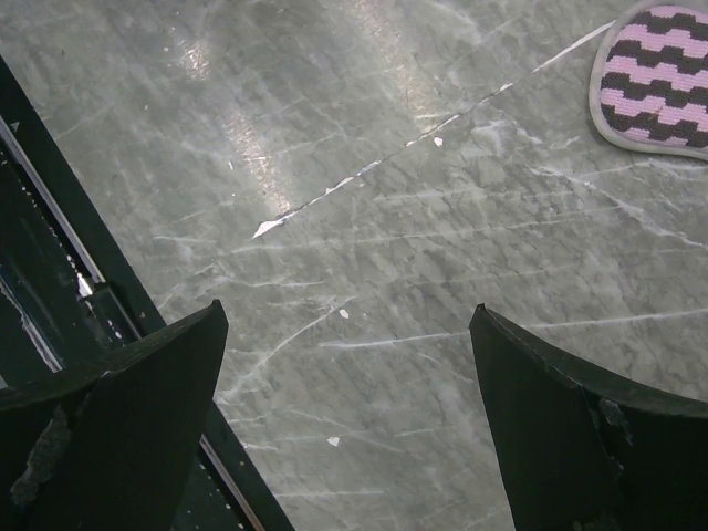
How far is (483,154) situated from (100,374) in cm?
27.1

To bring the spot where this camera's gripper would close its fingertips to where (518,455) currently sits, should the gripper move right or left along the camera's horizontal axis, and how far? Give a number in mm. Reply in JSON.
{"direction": "right", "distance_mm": 43}

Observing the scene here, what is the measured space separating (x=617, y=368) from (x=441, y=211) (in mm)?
171

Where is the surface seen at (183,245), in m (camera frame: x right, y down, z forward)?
(-0.139, -0.014, 0.337)

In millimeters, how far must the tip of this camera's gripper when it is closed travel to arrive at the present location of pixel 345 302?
180

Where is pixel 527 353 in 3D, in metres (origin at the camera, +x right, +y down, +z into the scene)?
(0.038, 0.021, 0.099)

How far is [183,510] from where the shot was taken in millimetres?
374

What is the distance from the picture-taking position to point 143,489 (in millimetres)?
95

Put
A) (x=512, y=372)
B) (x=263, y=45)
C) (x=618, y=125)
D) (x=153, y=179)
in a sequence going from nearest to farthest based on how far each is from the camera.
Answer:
(x=512, y=372) → (x=618, y=125) → (x=263, y=45) → (x=153, y=179)

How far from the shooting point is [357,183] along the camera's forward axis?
1.028 feet

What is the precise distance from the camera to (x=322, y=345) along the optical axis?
0.336 metres

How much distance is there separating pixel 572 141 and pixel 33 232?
0.417 metres

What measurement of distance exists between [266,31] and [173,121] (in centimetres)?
9.5

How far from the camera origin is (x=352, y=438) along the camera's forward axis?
0.346 meters

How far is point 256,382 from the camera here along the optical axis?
348 millimetres

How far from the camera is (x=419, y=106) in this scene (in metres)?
0.300

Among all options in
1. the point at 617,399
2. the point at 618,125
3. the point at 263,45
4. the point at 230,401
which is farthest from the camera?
the point at 230,401

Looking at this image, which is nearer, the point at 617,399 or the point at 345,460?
the point at 617,399

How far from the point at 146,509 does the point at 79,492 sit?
0.027 m

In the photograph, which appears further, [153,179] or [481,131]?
[153,179]

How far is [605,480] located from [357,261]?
261 mm

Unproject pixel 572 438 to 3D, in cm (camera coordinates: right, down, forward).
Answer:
(3.8, 3.1, 7.7)

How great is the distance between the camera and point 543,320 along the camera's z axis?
31.3 centimetres

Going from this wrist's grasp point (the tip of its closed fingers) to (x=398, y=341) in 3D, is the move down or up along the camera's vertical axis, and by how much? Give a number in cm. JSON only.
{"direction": "down", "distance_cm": 4.0}

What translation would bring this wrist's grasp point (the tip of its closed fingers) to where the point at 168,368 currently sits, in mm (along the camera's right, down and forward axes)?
(-42, 8, -43)

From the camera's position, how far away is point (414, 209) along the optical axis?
1.022 ft

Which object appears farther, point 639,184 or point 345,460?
point 345,460
